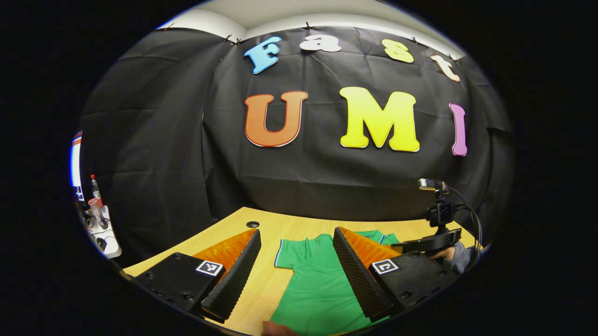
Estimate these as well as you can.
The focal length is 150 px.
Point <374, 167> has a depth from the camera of 50.3 cm.
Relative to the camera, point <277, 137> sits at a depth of 60.6 cm.
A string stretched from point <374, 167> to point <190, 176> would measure 83.0 cm.
